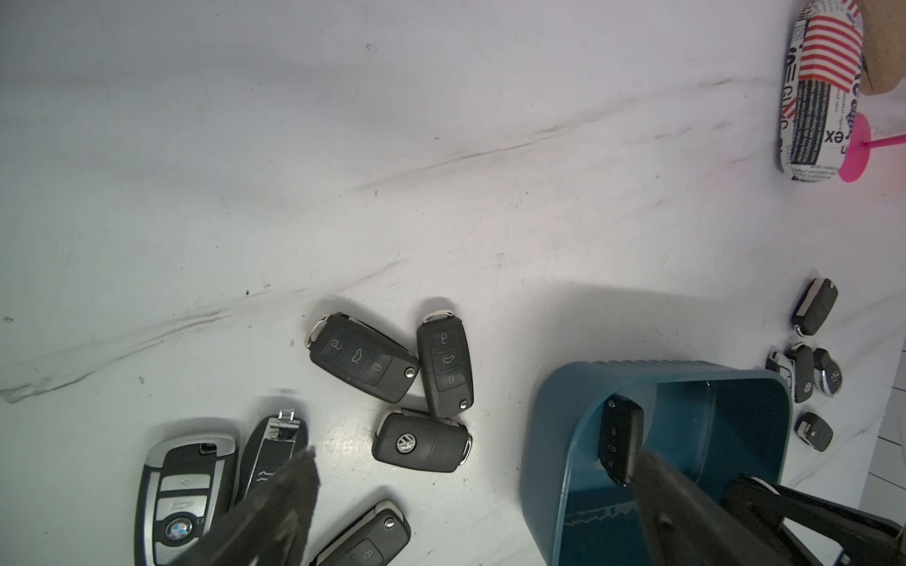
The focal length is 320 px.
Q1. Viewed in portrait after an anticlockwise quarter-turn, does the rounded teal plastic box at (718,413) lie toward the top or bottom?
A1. Top.

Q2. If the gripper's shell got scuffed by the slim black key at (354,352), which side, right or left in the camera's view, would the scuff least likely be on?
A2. Right.

